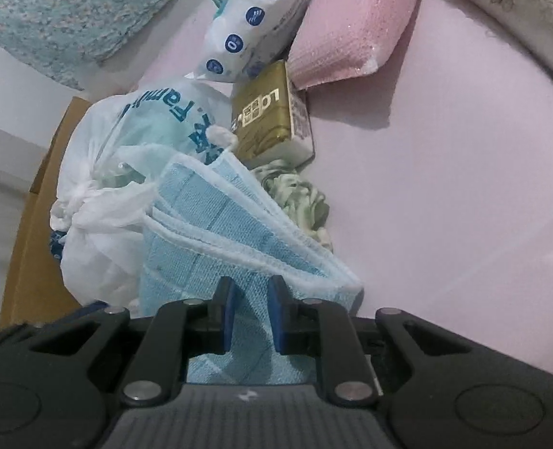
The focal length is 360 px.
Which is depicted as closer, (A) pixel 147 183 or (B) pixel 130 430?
(B) pixel 130 430

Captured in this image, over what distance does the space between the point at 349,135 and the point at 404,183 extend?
0.050 metres

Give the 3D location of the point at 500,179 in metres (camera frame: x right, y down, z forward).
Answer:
(0.092, -0.017, 0.128)

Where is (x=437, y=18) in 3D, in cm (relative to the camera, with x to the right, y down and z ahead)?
(9.0, -11.1, 16.4)

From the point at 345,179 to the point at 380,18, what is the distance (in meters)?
0.088

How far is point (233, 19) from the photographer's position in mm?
214

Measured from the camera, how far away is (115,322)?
0.265 ft

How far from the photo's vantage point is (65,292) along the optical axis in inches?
13.14

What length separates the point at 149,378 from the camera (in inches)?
2.42

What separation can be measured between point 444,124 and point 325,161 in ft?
0.247

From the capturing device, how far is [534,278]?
4.29 inches

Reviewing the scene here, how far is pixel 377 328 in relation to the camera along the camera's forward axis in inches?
3.48

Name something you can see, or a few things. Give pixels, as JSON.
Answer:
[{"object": "folded light-blue waffle-weave cloth", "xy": [224, 226]}, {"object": "knotted white plastic bag", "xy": [109, 197]}]

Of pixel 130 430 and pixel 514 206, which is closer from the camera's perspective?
pixel 130 430

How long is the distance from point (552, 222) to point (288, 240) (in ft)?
0.369

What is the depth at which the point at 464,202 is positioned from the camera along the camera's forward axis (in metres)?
0.140

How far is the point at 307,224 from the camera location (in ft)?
0.639

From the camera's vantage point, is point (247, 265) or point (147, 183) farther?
point (147, 183)
